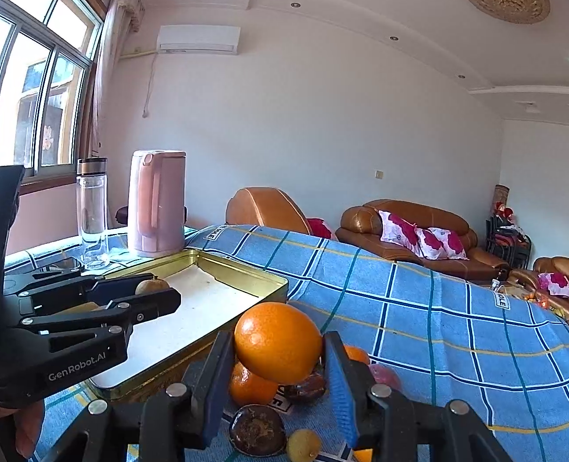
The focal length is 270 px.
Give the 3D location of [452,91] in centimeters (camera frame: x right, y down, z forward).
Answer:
(233.7, -205.5, 288.5)

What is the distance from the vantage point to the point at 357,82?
262.1 centimetres

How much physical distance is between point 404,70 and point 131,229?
3.470 m

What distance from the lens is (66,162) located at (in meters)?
1.671

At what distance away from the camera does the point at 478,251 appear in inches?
110.84

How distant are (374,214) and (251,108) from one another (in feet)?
5.297

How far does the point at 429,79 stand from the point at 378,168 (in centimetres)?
156.1

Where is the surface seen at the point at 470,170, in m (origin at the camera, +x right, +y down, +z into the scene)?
(2.704, -0.985, 3.216)

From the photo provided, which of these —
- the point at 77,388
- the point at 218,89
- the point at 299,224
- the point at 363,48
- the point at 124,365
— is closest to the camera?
the point at 77,388

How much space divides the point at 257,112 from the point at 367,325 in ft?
8.275

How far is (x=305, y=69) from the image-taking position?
2.470 meters

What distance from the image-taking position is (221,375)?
0.085m

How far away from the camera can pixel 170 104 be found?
2.251m

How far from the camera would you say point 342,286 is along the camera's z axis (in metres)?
0.462

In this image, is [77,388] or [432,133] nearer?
[77,388]

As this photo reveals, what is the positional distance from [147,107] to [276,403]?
275.4cm

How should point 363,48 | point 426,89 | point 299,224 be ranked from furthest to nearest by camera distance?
point 426,89
point 363,48
point 299,224

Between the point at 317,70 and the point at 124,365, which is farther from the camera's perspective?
the point at 317,70

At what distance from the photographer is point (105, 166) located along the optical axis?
427mm

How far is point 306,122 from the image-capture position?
2619 mm

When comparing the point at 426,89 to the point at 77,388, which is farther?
the point at 426,89

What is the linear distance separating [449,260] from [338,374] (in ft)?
9.388

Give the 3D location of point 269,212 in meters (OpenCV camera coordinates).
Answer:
(-0.083, -0.104, 1.495)
